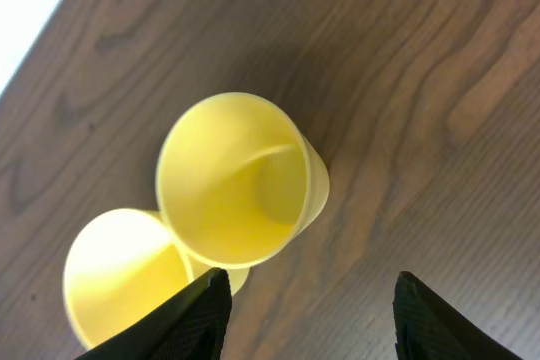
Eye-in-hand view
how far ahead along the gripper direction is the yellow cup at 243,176 Around 12.3 cm.
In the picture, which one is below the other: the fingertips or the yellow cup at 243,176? The fingertips.
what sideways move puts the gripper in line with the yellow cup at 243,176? Left by 4.3 cm.
